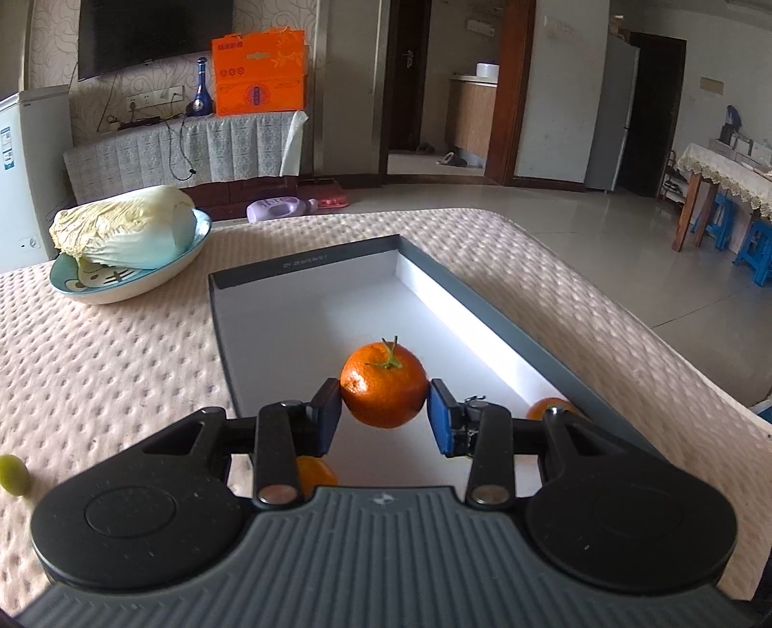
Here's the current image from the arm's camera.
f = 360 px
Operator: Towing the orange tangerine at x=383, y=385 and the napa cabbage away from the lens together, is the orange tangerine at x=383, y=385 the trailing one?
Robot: yes
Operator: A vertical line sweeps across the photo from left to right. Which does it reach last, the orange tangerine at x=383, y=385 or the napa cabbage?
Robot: the orange tangerine
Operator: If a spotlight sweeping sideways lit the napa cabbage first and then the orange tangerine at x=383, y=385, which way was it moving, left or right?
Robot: right
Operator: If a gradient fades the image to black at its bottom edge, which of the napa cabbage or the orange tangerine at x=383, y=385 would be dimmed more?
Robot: the orange tangerine
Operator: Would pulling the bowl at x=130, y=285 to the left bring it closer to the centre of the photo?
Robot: no
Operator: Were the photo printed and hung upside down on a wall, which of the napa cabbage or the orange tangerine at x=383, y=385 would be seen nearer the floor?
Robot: the napa cabbage
